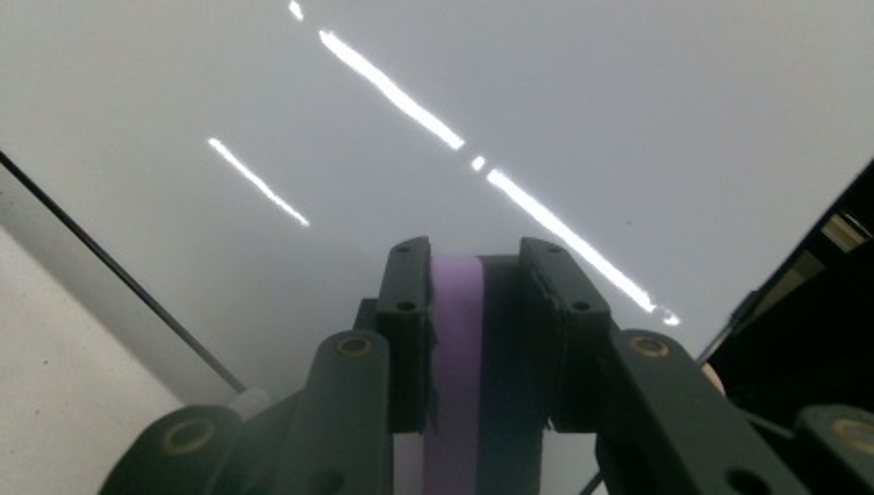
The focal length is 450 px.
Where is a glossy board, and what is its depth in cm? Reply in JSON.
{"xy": [310, 102], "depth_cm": 16.0}
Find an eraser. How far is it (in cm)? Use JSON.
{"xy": [456, 341], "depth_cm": 9.6}
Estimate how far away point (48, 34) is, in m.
0.162
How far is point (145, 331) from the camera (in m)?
0.174
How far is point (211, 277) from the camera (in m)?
0.155
